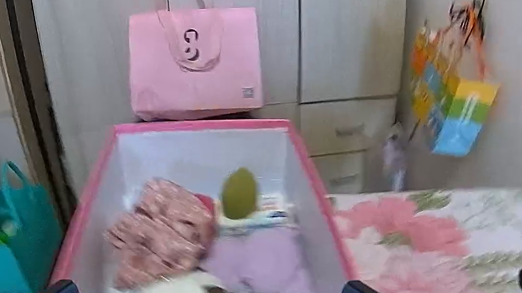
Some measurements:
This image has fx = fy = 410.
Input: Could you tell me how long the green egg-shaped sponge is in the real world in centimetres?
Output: 5.2
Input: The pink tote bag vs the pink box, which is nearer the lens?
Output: pink box
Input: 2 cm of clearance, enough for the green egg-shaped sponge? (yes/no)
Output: No
